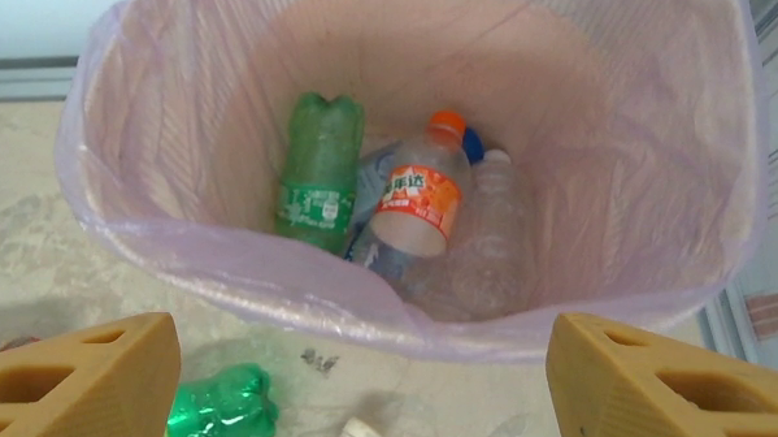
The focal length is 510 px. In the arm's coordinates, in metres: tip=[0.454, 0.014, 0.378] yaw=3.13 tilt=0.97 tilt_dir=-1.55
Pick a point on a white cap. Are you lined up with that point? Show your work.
White cap: at (357, 433)
Where the gripper would land if lowered straight down: (388, 408)
Error right in the picture ≈ -0.023 m
Error up in the picture ≈ -0.018 m
Picture right, in the arm's axes = (cos(yaw), sin(yaw)) = (cos(3.13), sin(3.13)) = (-1.000, 0.012)
Picture up, in the arm's axes = (-sin(yaw), cos(yaw)) = (-0.012, -1.000)
Move = error right × picture right + error up × picture up = -0.023 × (-1.000, 0.012) + (-0.018) × (-0.012, -1.000) = (0.023, 0.018) m
New position = tip + move = (0.454, 0.014) + (0.023, 0.018) = (0.477, 0.032) m
Length of the move = √(0.023² + 0.018²) = 0.029 m
Lined up (within 0.02 m)? 0.029 ≥ 0.02, so no
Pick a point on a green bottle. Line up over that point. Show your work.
Green bottle: at (317, 193)
Where the gripper would land if lowered straight down: (388, 408)
Error right in the picture ≈ -0.047 m
Error up in the picture ≈ 0.136 m
Picture right, in the arm's axes = (cos(yaw), sin(yaw)) = (cos(3.13), sin(3.13)) = (-1.000, 0.012)
Picture up, in the arm's axes = (-sin(yaw), cos(yaw)) = (-0.012, -1.000)
Move = error right × picture right + error up × picture up = -0.047 × (-1.000, 0.012) + 0.136 × (-0.012, -1.000) = (0.045, -0.137) m
New position = tip + move = (0.454, 0.014) + (0.045, -0.137) = (0.499, -0.123) m
Length of the move = √(0.045² + (-0.137)²) = 0.144 m
Lined up already (within 0.02 m)? 0.144 ≥ 0.02, so no
